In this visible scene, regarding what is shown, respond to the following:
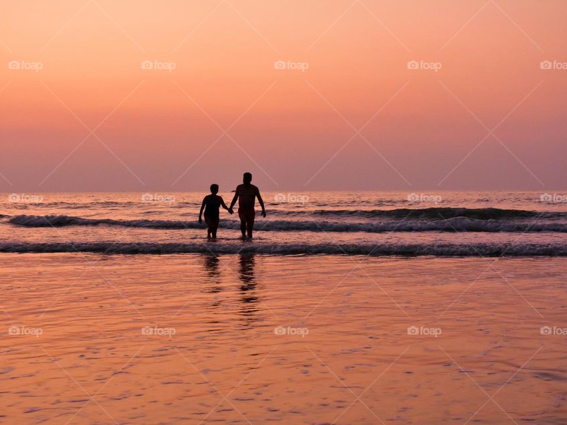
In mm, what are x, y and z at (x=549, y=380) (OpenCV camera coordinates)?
(2175, 1379, 5014)

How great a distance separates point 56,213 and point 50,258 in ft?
94.0

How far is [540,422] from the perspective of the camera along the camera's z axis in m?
4.09

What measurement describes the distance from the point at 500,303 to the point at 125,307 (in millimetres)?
5437

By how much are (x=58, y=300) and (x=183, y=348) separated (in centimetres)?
400

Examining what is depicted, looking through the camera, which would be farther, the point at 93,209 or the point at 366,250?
the point at 93,209

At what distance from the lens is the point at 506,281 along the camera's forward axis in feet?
37.3

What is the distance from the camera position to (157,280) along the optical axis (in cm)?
1202

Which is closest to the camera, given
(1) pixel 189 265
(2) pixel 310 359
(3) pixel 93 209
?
(2) pixel 310 359

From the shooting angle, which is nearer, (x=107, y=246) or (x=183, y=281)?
(x=183, y=281)

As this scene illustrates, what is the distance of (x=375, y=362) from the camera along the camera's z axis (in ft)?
18.5

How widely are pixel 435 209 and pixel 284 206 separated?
12881 mm

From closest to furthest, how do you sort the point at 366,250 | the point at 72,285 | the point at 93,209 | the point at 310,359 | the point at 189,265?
1. the point at 310,359
2. the point at 72,285
3. the point at 189,265
4. the point at 366,250
5. the point at 93,209

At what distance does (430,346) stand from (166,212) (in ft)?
123

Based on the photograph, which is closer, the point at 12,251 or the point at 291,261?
the point at 291,261

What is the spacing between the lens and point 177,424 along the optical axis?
4.09 meters

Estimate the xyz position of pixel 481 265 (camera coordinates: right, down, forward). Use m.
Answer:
(4.61, 1.25, 14.26)

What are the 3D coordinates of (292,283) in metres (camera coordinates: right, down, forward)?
(0.17, 1.33, 11.38)

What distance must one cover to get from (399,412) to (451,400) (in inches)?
18.8

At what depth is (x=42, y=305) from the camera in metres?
8.96

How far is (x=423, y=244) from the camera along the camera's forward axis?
19.1 m

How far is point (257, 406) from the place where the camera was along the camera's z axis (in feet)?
14.6

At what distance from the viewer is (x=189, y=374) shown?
5.29 metres
